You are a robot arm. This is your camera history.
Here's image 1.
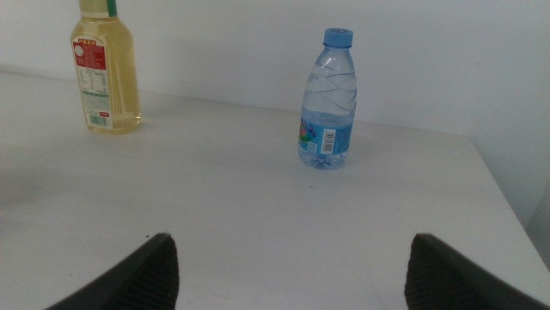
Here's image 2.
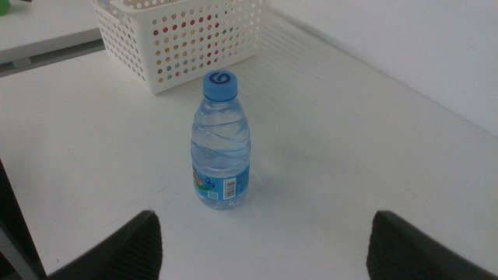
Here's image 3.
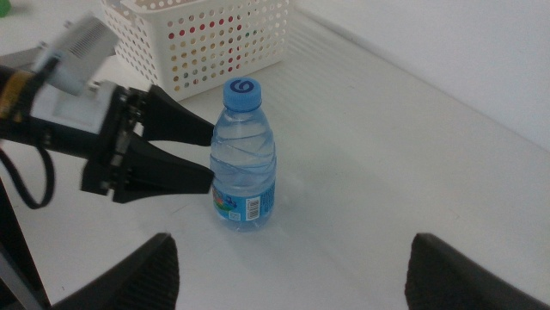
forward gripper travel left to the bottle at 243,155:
21.0 cm
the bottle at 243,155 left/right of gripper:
left
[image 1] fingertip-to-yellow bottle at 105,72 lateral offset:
21.6 cm to the left
